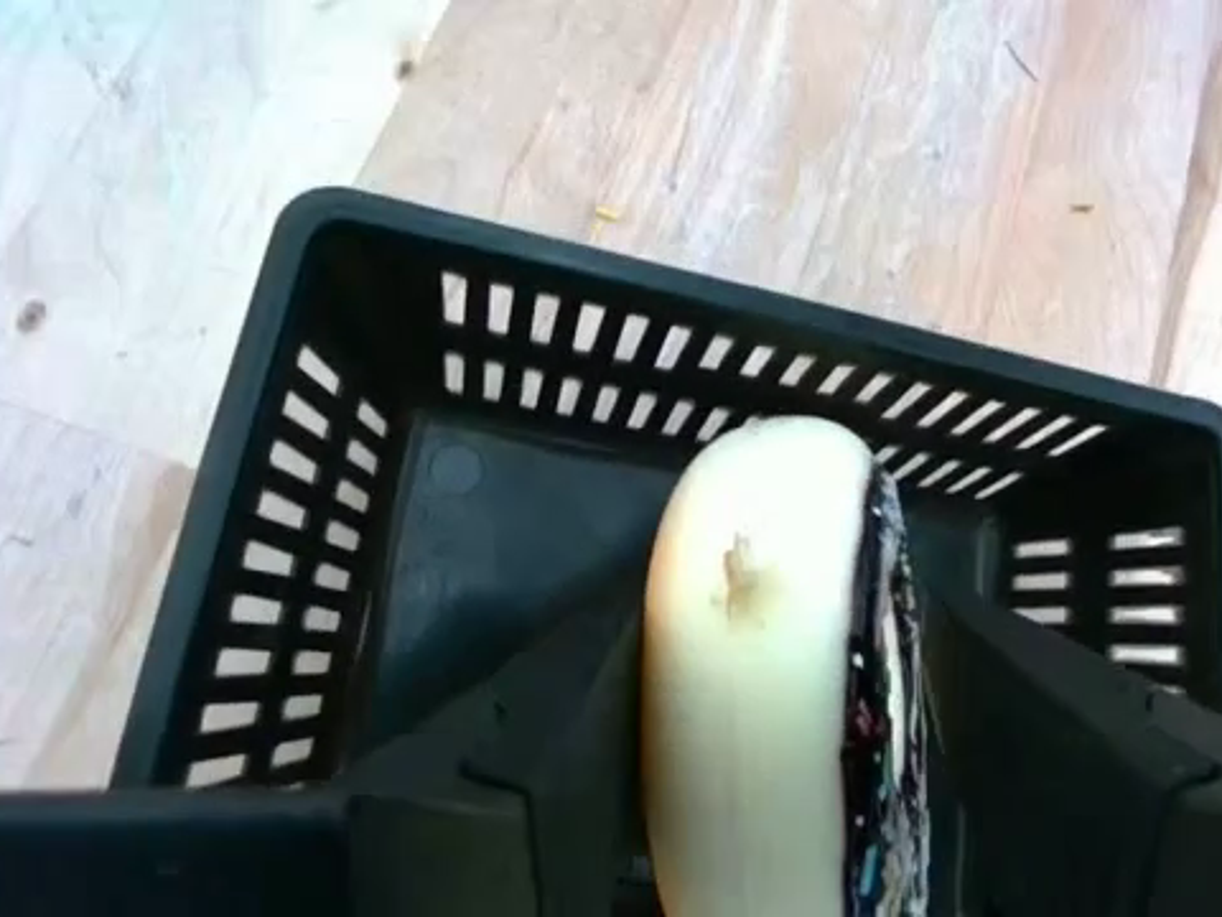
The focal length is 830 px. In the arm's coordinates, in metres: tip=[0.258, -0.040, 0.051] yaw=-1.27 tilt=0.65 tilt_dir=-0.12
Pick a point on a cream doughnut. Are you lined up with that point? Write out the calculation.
Cream doughnut: pixel (762, 650)
Spot straight below the gripper: (780, 611)
Offset right in the picture ≈ -0.010 m
Offset up in the picture ≈ -0.005 m
Picture right, in the arm's axes = (cos(yaw), sin(yaw)) = (cos(-1.27), sin(-1.27)) = (0.296, -0.955)
Picture up, in the arm's axes = (-sin(yaw), cos(yaw)) = (0.955, 0.296)
Move = offset right × picture right + offset up × picture up = -0.010 × (0.296, -0.955) + (-0.005) × (0.955, 0.296) = (-0.008, 0.008) m
Target = tip + move = (0.258, -0.040) + (-0.008, 0.008) = (0.250, -0.032) m
Distance to move = √((-0.008)² + 0.008²) = 0.011 m
Lined up (within 0.02 m)? 0.011 < 0.02, so yes
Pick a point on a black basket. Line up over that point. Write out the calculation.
Black basket: pixel (393, 383)
Spot straight below the gripper: (780, 611)
Offset right in the picture ≈ -0.056 m
Offset up in the picture ≈ 0.043 m
Picture right, in the arm's axes = (cos(yaw), sin(yaw)) = (cos(-1.27), sin(-1.27)) = (0.296, -0.955)
Picture up, in the arm's axes = (-sin(yaw), cos(yaw)) = (0.955, 0.296)
Move = offset right × picture right + offset up × picture up = -0.056 × (0.296, -0.955) + 0.043 × (0.955, 0.296) = (0.024, 0.066) m
Target = tip + move = (0.258, -0.040) + (0.024, 0.066) = (0.282, 0.026) m
Distance to move = √(0.024² + 0.066²) = 0.070 m
Lined up before the move (within 0.02 m)? 0.070 ≥ 0.02, so no
